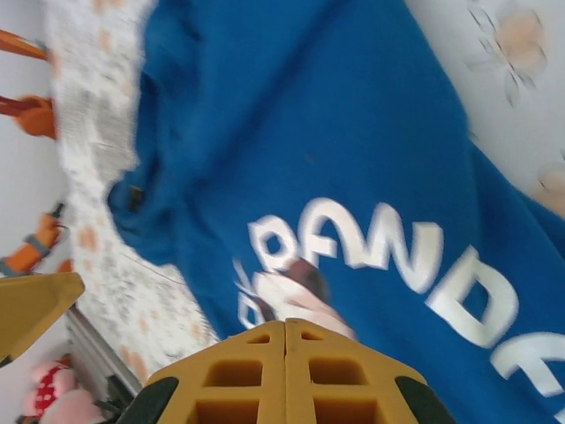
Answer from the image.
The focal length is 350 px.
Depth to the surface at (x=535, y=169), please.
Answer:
approximately 4.7 inches
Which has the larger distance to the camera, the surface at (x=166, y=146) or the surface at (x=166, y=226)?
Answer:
the surface at (x=166, y=226)
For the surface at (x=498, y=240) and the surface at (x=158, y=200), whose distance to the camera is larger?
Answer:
the surface at (x=158, y=200)
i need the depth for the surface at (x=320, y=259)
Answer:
approximately 5.6 inches
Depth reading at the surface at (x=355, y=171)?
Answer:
approximately 5.1 inches
